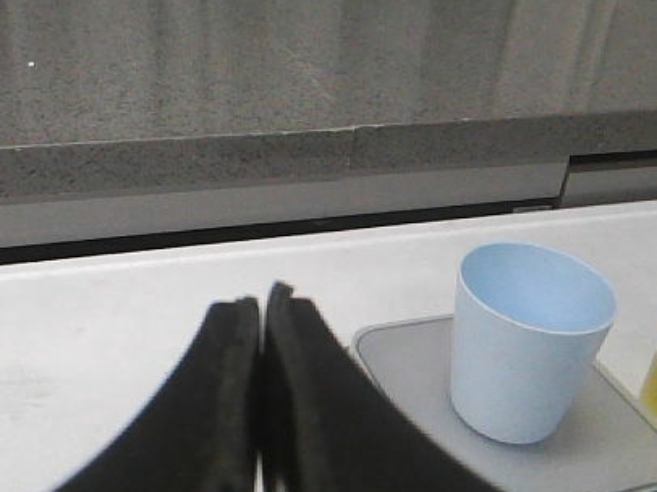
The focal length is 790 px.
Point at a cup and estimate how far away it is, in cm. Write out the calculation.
Location: (541, 313)
Edge pixels: (472, 427), (556, 252)
Apparent size = √((556 - 472)² + (427 - 252)²) = 194 px
Physical size ≈ 9.9 cm
Depth = focal length × physical size / apparent size = 790 × 9.9 / 194 = 40.3 cm
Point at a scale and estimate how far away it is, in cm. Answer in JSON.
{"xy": [609, 475], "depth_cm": 39.2}
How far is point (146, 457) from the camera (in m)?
0.08
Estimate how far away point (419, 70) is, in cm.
71.9
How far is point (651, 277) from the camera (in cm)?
61.8
